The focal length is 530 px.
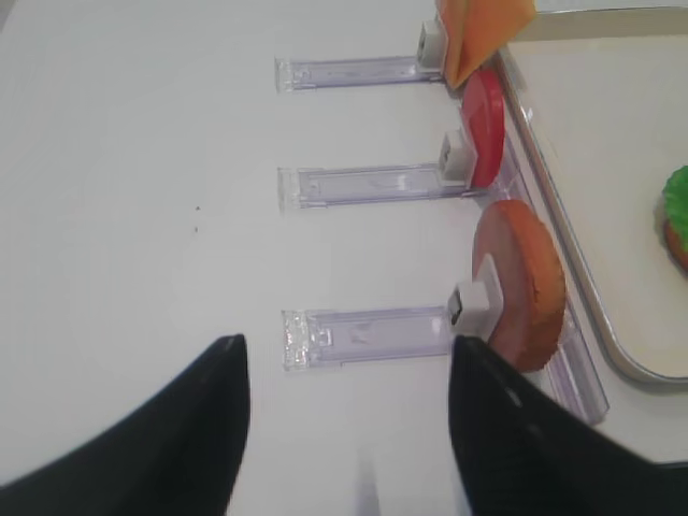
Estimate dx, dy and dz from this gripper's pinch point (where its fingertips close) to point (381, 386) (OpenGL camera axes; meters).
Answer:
(0.021, -0.065, -0.199)

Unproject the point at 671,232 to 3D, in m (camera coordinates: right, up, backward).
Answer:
(0.223, 0.001, -0.364)

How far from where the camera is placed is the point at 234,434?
0.346 ft

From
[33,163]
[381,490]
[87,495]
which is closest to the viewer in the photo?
[87,495]

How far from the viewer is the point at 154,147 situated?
43.6 centimetres

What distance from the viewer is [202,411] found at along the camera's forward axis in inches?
3.37

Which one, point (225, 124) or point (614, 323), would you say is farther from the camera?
point (225, 124)

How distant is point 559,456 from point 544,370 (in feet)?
0.905

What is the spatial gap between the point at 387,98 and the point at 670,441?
1.078 ft

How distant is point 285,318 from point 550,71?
337mm

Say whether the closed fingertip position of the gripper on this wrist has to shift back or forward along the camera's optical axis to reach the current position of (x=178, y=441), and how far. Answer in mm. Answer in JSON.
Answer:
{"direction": "back", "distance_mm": 46}

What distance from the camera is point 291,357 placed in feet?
1.082

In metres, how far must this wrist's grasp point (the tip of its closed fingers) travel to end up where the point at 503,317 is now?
0.190

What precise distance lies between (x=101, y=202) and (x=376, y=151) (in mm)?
218

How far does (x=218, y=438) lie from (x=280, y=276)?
271 mm

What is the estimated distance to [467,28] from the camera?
0.446 m

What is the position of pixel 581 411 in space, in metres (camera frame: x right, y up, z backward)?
(0.139, -0.104, -0.313)

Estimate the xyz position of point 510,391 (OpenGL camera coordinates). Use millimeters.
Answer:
(28, -27, -91)

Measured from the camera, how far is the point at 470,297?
30.8 centimetres

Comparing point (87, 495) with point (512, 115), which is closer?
point (87, 495)

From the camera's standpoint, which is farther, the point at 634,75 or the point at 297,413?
the point at 634,75

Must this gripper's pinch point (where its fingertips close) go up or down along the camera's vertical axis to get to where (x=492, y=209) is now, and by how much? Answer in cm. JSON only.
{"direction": "up", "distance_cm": 4.2}

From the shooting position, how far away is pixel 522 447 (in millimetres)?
78

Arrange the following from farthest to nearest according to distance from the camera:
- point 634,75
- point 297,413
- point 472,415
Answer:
point 634,75 > point 297,413 > point 472,415

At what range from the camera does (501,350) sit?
0.973ft

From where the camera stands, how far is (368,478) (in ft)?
0.953

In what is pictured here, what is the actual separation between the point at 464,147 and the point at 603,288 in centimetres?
13.4
